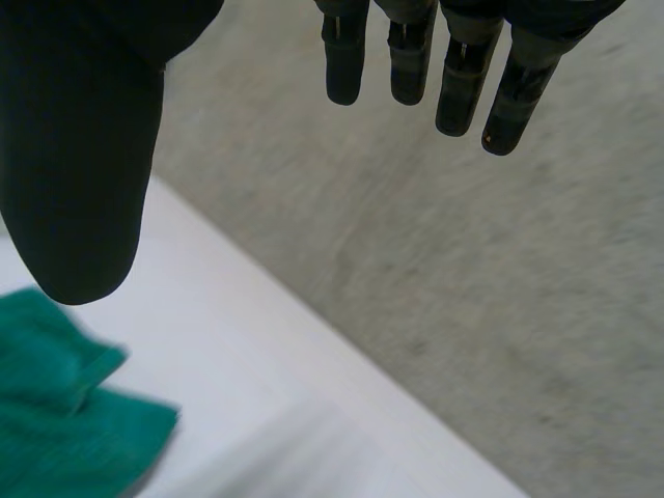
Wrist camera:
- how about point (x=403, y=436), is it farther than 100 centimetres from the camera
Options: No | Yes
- No
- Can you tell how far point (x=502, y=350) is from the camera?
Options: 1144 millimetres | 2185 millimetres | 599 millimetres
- 599 millimetres
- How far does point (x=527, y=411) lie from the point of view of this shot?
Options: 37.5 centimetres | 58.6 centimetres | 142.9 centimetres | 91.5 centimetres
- 58.6 centimetres
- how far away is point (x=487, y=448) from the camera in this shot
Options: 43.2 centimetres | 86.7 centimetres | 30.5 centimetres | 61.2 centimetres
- 61.2 centimetres
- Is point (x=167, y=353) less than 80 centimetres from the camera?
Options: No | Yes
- Yes
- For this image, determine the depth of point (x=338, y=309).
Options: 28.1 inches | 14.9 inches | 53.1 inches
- 28.1 inches
